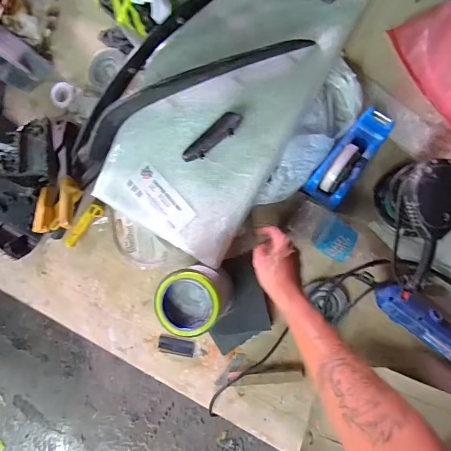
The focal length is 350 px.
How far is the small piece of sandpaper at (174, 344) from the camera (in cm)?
66.6
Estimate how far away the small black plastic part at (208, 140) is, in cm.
58.1
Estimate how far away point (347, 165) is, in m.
0.54
